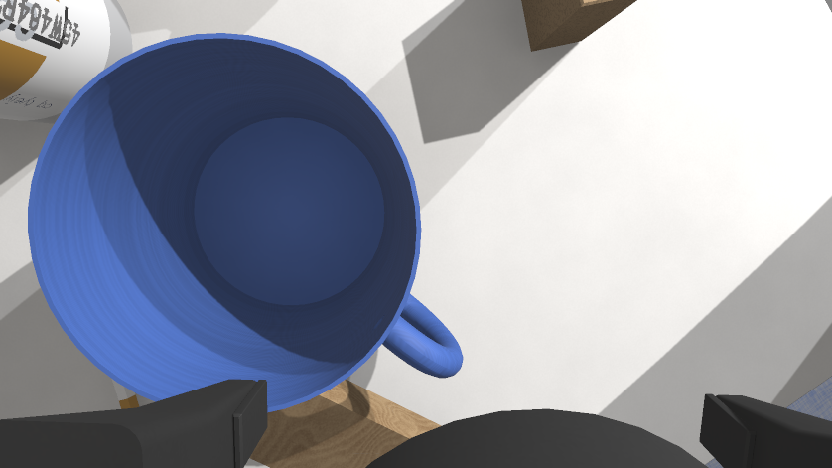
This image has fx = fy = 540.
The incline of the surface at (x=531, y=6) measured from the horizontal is 90 degrees.
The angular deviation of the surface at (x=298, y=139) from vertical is 90 degrees.
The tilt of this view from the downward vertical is 6 degrees.
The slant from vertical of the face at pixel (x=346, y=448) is 61 degrees.
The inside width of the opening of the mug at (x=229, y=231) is 97 millimetres.
